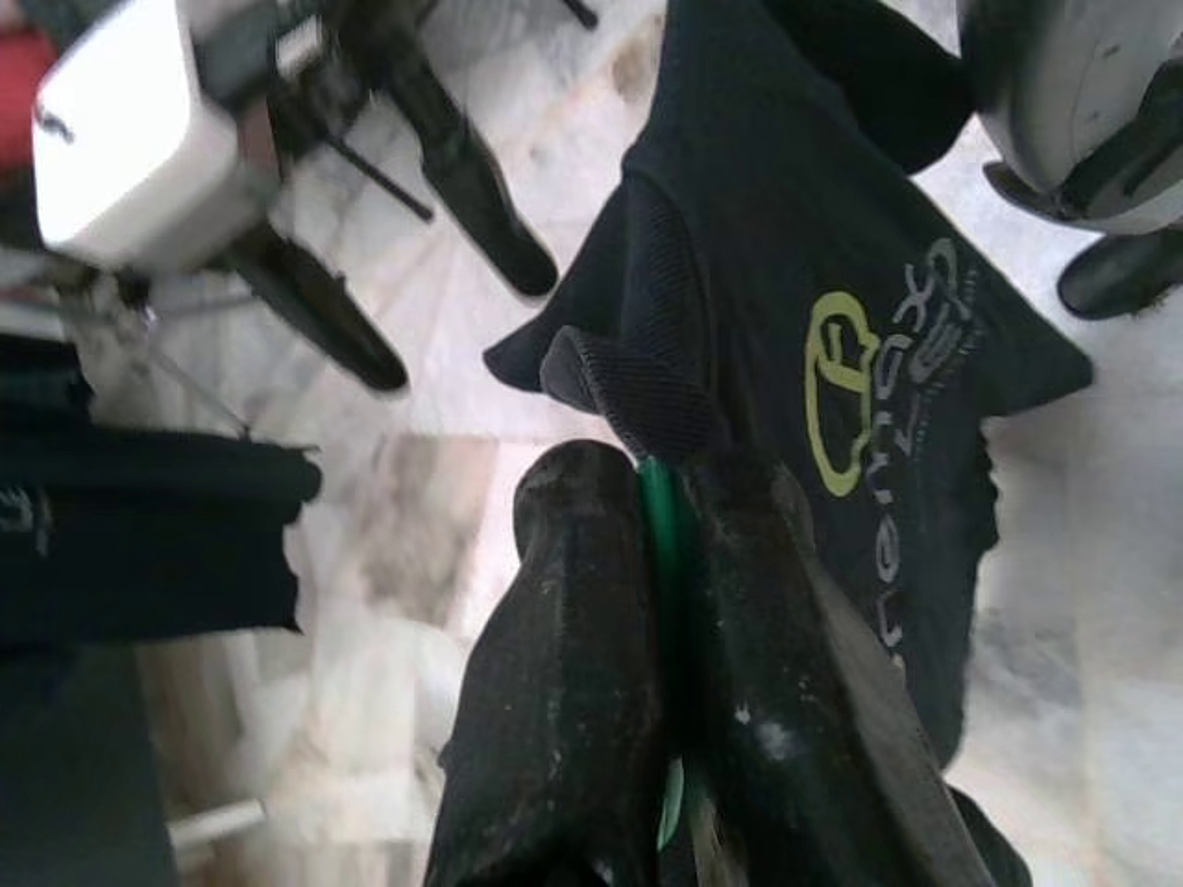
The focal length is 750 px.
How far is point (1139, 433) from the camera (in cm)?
63.9
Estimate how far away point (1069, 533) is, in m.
0.668
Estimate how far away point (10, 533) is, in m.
0.890
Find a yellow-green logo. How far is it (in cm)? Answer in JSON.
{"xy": [840, 315], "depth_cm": 23.3}
